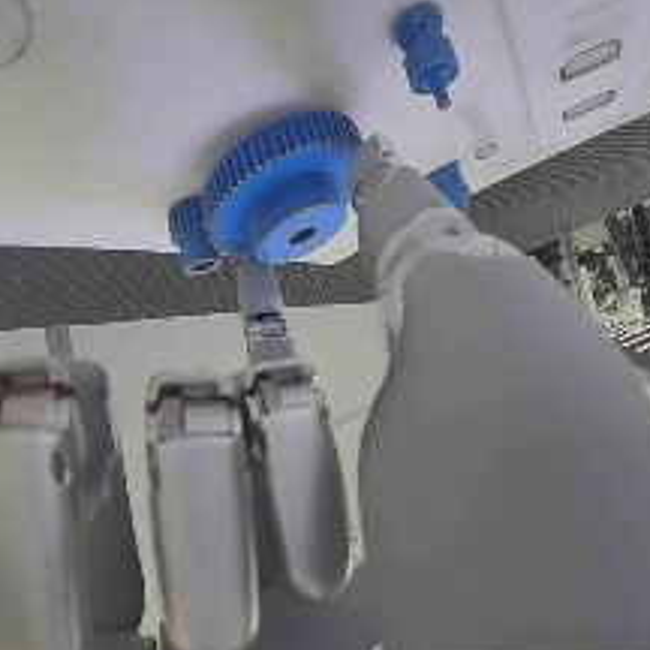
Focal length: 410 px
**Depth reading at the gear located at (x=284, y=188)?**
13.4 centimetres

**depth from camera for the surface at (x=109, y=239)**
16.0 centimetres

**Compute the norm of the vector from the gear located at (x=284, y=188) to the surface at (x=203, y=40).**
5.4 centimetres

